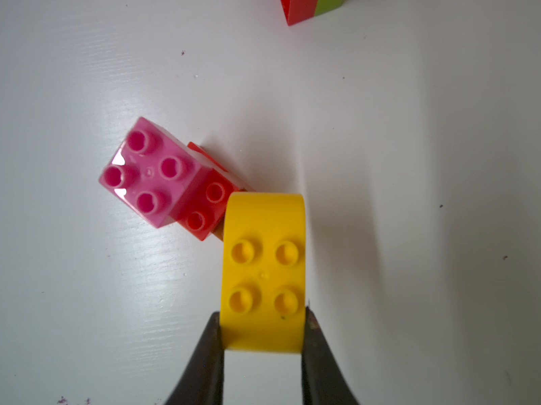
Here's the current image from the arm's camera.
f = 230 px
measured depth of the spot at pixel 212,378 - 7.1 cm
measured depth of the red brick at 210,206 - 12.2 cm
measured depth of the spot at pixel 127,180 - 9.9 cm
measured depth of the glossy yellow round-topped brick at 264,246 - 8.7 cm
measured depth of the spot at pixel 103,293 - 16.8 cm
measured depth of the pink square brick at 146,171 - 10.2 cm
